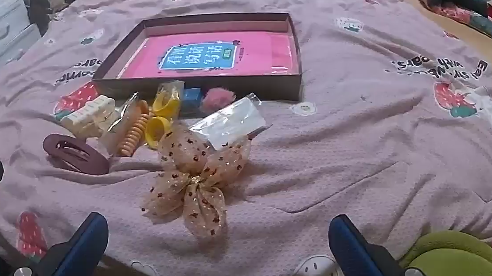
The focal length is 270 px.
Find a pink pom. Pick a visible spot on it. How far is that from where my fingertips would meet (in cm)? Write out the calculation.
Where the fingertips would meet: at (220, 216), depth: about 12.9 cm
Pink pom: at (220, 97), depth: about 31.0 cm
Ahead = object depth - fingertip depth = 31.0 - 12.9 = 18.1 cm
Right of the fingertips: about 0.1 cm
Down from the fingertips: about -8.7 cm
Straight-line distance = sqrt(ahead^2 + right^2 + down^2) = sqrt(18.1^2 + 0.1^2 + (-8.7)^2) = 20.1 cm
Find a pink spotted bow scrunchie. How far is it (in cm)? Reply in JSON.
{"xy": [197, 171], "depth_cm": 25.2}
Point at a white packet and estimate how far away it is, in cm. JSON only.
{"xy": [237, 121], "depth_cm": 30.0}
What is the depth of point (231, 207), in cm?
24.2
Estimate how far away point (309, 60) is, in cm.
40.7
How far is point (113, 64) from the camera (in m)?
0.43
